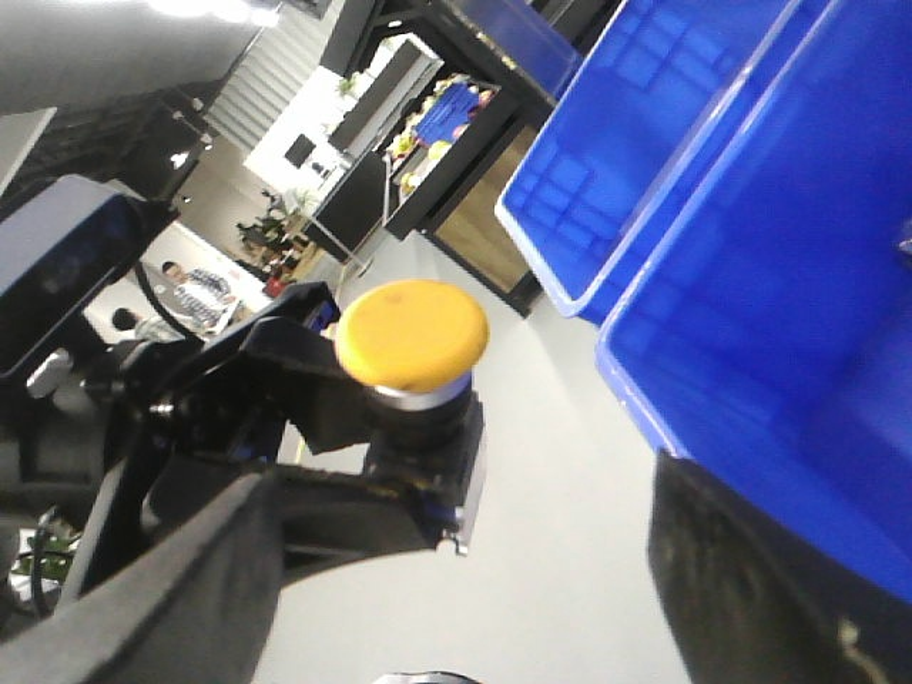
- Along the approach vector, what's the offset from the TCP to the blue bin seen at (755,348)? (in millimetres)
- I'd say 333 mm.
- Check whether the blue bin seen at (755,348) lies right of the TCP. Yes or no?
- Yes
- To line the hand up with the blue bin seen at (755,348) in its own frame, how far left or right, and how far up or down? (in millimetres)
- Move the gripper 195 mm to the right and 106 mm down.
